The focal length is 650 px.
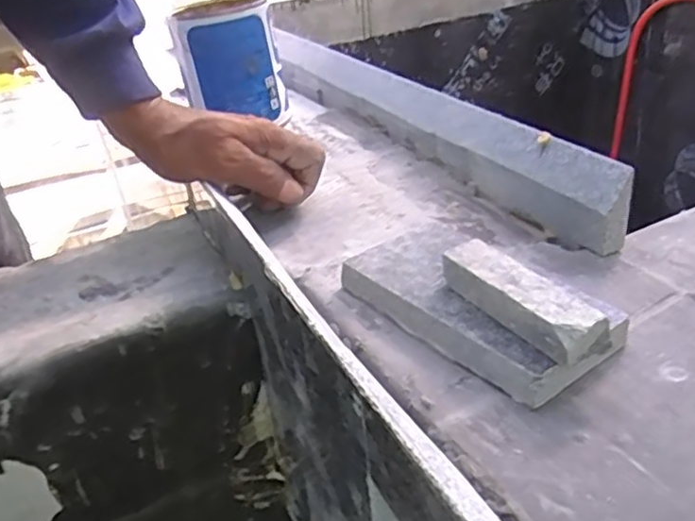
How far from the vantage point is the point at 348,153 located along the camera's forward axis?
0.594 m

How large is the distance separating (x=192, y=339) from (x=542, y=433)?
223mm

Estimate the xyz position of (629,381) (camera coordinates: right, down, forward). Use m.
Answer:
(0.135, 0.058, 0.306)

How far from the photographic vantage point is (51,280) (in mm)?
460

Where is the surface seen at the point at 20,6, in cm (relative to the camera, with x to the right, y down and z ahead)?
(-20.7, -16.2, 41.8)

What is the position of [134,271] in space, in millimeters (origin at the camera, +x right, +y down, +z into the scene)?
(-146, 7, 455)

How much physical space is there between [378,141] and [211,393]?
0.289m

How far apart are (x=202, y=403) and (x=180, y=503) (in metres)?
0.081

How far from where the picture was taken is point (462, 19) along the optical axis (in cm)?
163.3

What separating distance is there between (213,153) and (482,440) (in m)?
0.260

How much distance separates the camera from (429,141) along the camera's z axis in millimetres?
551

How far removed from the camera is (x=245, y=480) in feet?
1.571

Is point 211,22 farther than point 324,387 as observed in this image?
Yes

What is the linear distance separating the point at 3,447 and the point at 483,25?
1599 millimetres

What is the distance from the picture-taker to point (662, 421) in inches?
11.17

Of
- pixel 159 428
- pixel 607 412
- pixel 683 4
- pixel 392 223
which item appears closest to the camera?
pixel 607 412

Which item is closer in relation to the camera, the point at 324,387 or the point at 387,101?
the point at 324,387

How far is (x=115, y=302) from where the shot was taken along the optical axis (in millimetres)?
423

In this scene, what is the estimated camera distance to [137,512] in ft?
1.476

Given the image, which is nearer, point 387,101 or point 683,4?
point 387,101

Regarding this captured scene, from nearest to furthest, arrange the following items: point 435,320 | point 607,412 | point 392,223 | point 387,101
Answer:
point 607,412 < point 435,320 < point 392,223 < point 387,101

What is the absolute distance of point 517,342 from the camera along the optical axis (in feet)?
1.025

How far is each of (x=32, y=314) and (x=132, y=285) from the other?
63mm
